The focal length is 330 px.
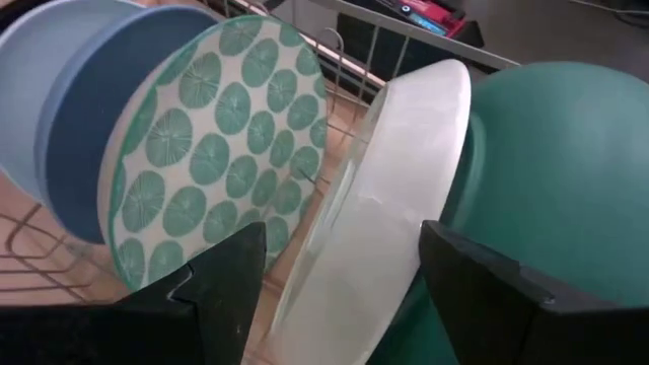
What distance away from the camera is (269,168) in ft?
0.873

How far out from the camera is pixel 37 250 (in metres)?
0.321

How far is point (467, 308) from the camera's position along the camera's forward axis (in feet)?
0.259

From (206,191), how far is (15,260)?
259mm

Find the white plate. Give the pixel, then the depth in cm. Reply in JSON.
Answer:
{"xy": [377, 219], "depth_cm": 11.7}

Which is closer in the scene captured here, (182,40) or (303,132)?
(182,40)

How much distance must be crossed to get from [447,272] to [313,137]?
22.8 cm

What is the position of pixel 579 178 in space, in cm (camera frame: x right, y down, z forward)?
(9.2, -0.1, 11.8)

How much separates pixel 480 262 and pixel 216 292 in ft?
0.190

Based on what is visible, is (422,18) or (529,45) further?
(529,45)

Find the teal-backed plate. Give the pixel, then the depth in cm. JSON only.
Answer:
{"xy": [548, 161], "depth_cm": 12.5}

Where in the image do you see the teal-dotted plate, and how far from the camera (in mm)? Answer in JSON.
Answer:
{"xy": [218, 152], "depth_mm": 210}

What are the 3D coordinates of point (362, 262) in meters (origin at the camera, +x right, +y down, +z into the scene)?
(0.013, 0.028, 0.116)

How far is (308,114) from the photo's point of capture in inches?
11.15

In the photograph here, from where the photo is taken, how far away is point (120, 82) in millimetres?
181

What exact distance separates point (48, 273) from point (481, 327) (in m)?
0.388

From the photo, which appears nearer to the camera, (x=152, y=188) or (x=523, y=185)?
(x=523, y=185)

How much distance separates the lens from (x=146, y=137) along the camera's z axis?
15.7 centimetres

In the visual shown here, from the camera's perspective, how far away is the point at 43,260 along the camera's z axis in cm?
31.8

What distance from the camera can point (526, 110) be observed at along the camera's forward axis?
14.0 cm
